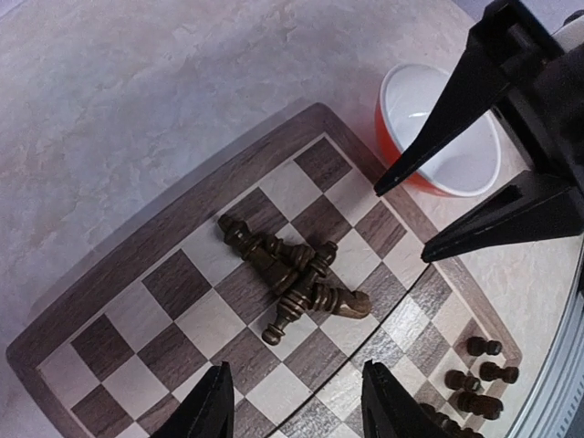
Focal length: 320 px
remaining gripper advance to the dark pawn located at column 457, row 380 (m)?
0.057
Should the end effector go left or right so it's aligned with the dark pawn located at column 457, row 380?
right
